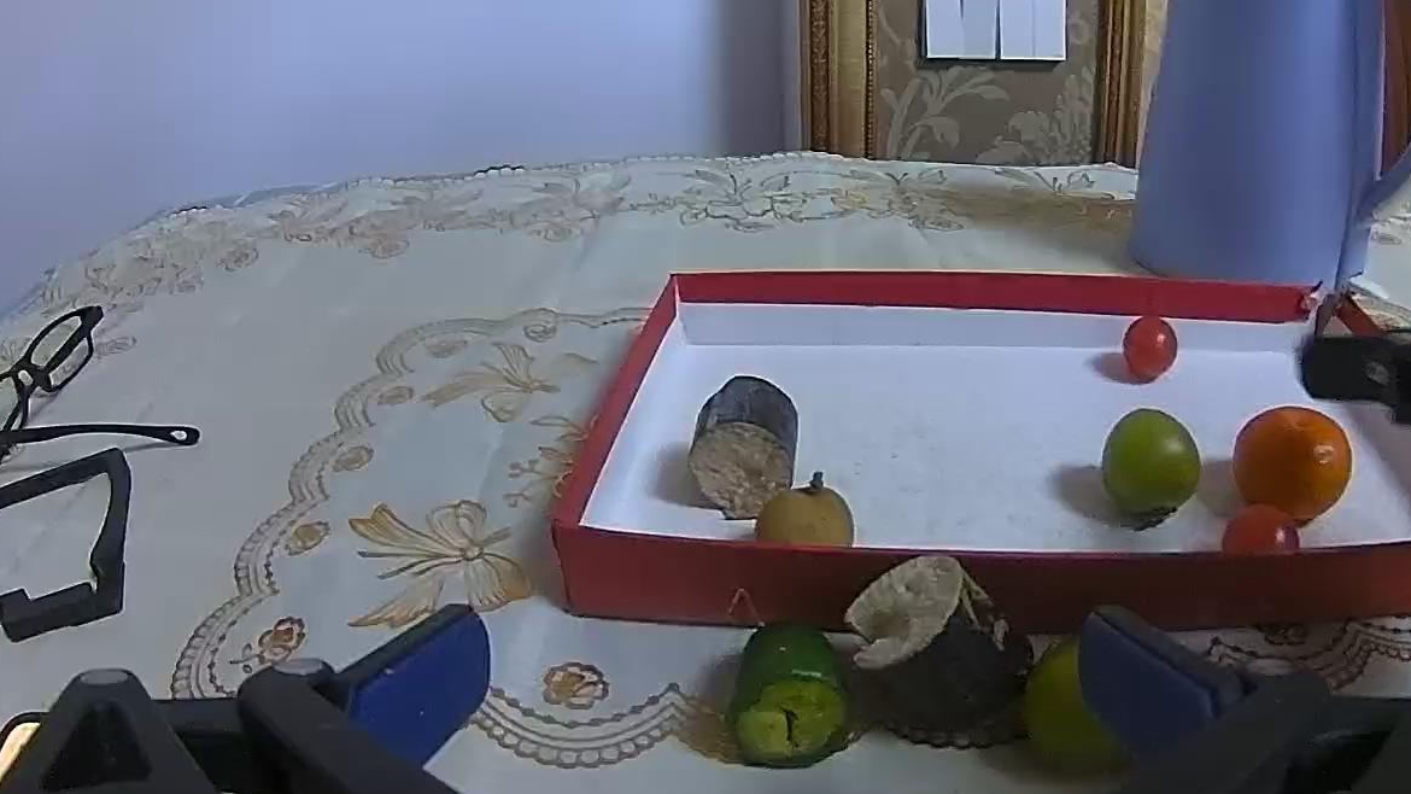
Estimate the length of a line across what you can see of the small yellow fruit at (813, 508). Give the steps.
Real size ~ 2.6 cm
Edge pixels: (762, 506), (850, 511)
Size in the image = sqrt((850 - 762)**2 + (511 - 506)**2) = 88 px
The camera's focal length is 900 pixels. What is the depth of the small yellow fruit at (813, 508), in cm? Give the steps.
Distance from the camera = focal length * real size / size in the image = 900 * 2.6 / 88 = 26.6 cm
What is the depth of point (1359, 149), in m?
0.411
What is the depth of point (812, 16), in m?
0.881
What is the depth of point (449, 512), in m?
0.302
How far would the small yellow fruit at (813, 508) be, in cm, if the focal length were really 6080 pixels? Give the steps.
Distance from the camera = focal length * real size / size in the image = 6080 * 2.6 / 88 = 179.6 cm
